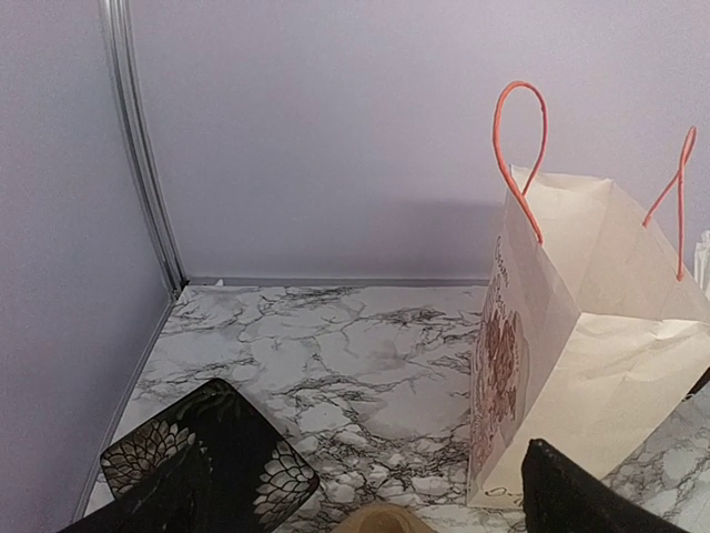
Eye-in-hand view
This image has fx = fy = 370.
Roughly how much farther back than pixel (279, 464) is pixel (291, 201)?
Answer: 8.4 inches
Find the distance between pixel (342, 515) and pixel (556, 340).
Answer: 10.8 inches
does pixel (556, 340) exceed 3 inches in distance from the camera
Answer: Yep
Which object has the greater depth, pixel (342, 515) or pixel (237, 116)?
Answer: Pixel (237, 116)
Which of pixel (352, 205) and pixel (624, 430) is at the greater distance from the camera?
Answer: Pixel (352, 205)
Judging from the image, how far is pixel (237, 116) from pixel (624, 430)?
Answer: 22.4 inches
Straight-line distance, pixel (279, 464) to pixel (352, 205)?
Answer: 14.9 inches
